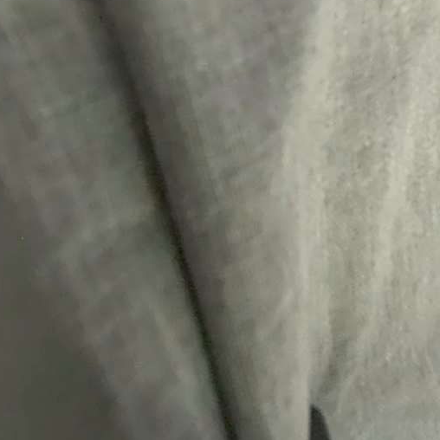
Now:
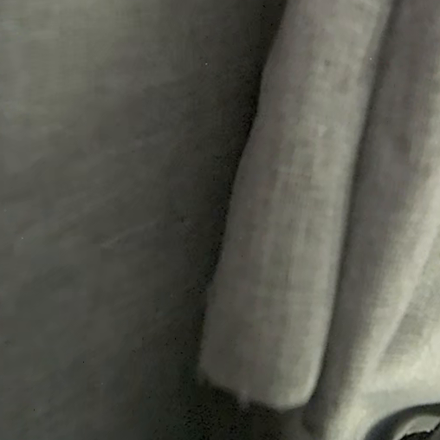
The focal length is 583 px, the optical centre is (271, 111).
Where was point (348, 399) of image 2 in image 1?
moved
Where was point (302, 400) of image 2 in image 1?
moved
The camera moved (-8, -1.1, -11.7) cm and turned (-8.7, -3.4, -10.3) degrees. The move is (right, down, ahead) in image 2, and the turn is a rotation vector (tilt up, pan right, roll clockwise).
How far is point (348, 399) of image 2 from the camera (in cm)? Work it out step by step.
Match in image 1: it moved, so can't triangulate
Estimated depth ≈ 10.1 cm
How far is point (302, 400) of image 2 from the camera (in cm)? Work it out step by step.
Match in image 1: it moved, so can't triangulate
Estimated depth ≈ 8.5 cm
